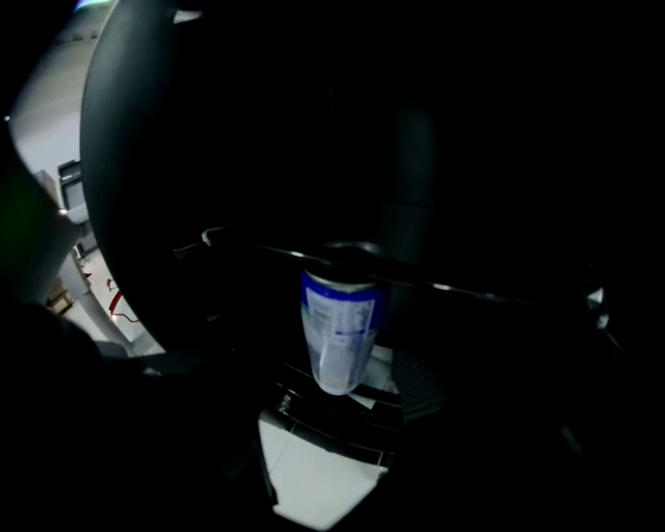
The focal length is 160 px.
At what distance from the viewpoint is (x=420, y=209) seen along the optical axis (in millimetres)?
240

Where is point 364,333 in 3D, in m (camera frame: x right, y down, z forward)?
(0.016, 0.039, 0.079)

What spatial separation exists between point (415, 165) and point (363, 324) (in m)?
0.26

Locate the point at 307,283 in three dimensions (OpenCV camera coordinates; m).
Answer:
(-0.013, 0.011, 0.075)

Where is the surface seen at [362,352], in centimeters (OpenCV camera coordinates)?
(1.7, 5.7, 8.8)

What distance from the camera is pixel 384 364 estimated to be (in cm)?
38.8

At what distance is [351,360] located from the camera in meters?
0.09

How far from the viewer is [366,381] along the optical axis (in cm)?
35.3

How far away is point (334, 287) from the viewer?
0.222ft

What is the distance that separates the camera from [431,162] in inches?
7.97

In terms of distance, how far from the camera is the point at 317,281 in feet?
0.23

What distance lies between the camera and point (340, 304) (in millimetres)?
69

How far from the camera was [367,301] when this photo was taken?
70 millimetres
